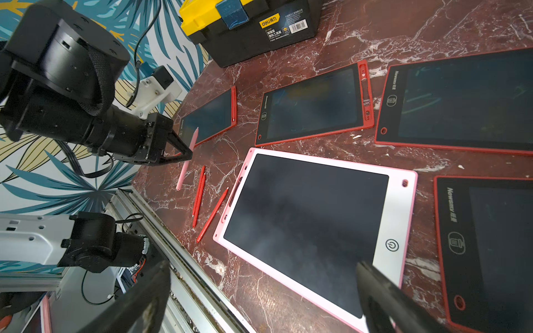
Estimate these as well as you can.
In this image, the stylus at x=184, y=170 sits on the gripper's left.
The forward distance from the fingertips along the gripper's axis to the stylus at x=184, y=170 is thirty-two centimetres.
